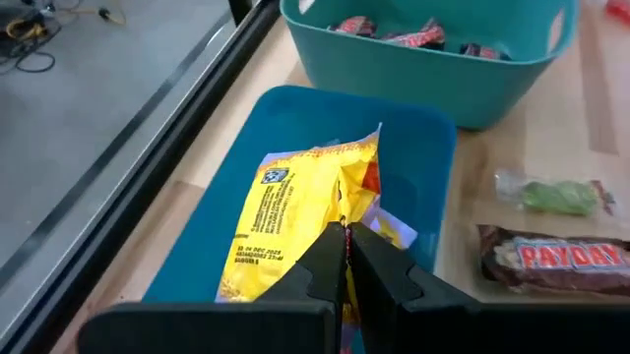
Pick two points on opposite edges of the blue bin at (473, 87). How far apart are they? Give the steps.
Real size ≈ 17.0 cm
Edge pixels: (304, 64), (547, 64)
Size in pixels = 547 - 304 = 243 px
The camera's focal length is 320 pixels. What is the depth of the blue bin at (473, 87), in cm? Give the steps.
Depth = focal length × real size / size in pixels = 320 × 17.0 / 243 = 22.4 cm
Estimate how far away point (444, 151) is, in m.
0.186
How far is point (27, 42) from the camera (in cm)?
207.1
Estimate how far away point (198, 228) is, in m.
0.174
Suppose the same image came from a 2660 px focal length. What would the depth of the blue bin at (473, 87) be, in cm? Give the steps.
Depth = focal length × real size / size in pixels = 2660 × 17.0 / 243 = 186.1 cm
